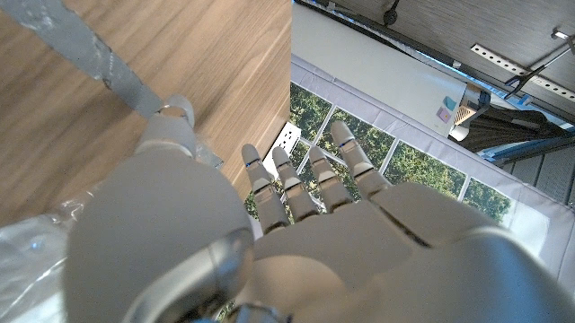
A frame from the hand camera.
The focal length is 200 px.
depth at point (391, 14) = 1.29 m.
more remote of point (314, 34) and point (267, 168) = Point (314, 34).
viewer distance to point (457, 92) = 1.37 m.
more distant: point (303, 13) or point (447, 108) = Point (303, 13).
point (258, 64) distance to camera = 0.26 m.
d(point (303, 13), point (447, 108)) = 1.23 m.
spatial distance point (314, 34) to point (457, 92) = 1.08 m.
